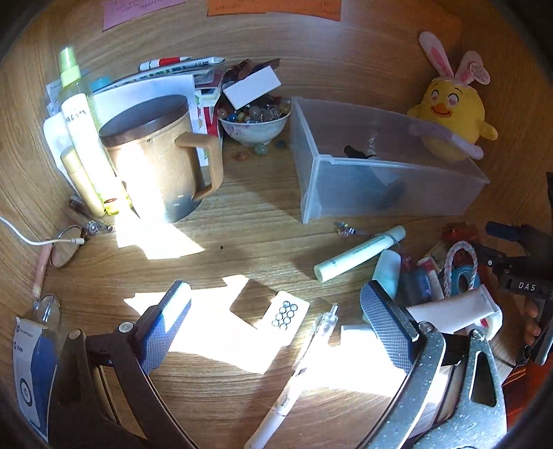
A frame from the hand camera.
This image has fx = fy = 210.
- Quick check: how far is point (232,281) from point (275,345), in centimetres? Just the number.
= 6.5
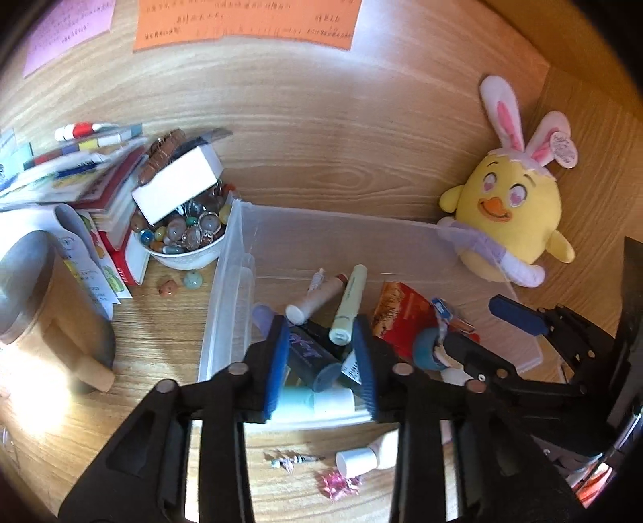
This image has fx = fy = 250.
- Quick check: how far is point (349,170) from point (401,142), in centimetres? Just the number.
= 7.5
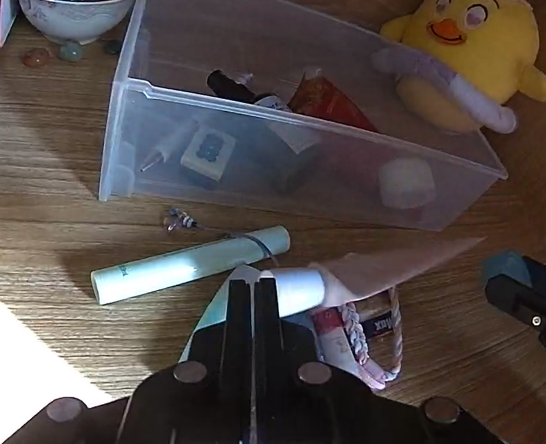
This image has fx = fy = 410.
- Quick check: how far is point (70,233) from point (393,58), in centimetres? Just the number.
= 31.0
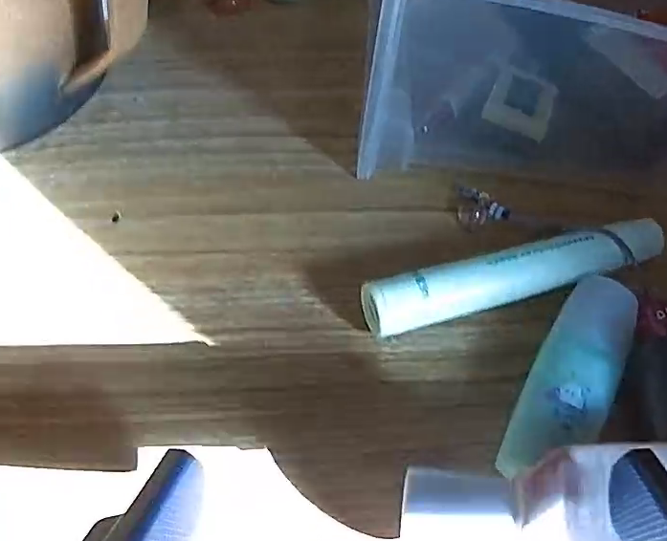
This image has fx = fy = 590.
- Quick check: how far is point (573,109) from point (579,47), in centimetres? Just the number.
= 2.7
